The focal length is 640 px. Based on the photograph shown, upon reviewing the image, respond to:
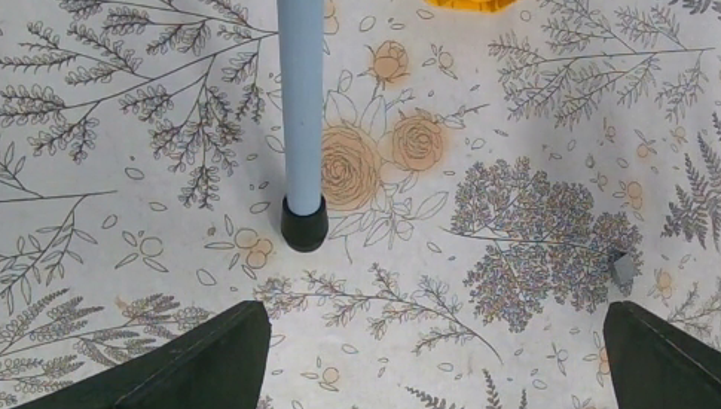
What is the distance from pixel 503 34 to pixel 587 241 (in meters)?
0.12

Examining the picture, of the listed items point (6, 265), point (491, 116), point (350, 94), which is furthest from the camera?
point (491, 116)

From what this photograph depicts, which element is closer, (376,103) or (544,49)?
(376,103)

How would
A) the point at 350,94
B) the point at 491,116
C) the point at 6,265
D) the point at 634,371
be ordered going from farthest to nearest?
the point at 491,116 → the point at 350,94 → the point at 6,265 → the point at 634,371

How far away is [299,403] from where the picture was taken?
0.936 feet

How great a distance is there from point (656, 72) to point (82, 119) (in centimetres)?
30.3

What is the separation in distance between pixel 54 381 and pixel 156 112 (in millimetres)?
109

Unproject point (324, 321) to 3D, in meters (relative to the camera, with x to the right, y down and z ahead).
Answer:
(-0.015, 0.053, 0.290)

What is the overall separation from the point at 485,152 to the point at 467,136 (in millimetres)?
13

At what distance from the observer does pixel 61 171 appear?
255 mm

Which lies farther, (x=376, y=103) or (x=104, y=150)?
(x=376, y=103)

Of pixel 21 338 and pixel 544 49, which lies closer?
pixel 21 338

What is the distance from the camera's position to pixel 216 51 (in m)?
0.28

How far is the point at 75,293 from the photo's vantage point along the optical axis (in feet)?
0.84

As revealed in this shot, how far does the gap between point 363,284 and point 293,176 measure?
0.08 meters

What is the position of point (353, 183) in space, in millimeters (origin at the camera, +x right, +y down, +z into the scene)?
(-2, -9, 295)

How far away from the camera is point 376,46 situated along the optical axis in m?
0.30

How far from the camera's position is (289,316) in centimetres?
28.4

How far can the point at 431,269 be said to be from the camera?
309mm

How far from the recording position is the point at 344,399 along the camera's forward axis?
0.960 feet

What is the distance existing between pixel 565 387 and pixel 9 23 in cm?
30.3

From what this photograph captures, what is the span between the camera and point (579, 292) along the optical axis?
0.34m

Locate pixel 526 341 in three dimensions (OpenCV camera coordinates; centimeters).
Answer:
(8.9, 7.3, 32.9)
